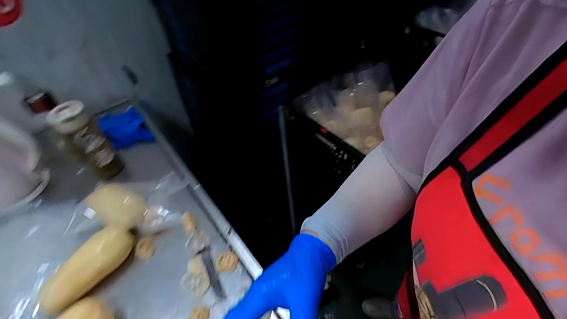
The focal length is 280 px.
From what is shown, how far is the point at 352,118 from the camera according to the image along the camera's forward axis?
937mm

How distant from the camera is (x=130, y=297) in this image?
577 millimetres

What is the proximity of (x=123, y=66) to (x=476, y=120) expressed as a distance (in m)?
1.076

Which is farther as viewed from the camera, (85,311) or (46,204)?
(46,204)

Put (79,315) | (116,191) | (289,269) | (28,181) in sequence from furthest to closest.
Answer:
1. (28,181)
2. (116,191)
3. (79,315)
4. (289,269)

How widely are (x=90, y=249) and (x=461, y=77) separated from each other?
0.646 meters

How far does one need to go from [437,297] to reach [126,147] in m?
0.860

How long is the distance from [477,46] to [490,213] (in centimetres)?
13.8

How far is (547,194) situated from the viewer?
19.6cm

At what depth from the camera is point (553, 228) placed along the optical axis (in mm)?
193

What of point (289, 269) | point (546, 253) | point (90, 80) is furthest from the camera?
point (90, 80)

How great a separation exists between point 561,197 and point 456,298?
0.113m

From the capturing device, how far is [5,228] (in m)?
0.654

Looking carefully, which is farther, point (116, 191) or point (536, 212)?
point (116, 191)

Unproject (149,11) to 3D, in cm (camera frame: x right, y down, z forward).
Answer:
(-42.1, -46.3, 87.9)

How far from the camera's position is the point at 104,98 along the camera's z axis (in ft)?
3.329

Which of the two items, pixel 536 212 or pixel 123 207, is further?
pixel 123 207

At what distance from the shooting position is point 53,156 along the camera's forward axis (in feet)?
2.554

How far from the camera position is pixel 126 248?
0.578 m

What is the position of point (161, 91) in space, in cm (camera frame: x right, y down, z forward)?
(-45.5, -25.3, 104.3)

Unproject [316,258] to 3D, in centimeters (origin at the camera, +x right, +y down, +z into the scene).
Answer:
(3.6, 10.7, 30.3)

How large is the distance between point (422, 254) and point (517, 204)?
97 millimetres

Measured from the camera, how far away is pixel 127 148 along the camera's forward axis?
84.2cm
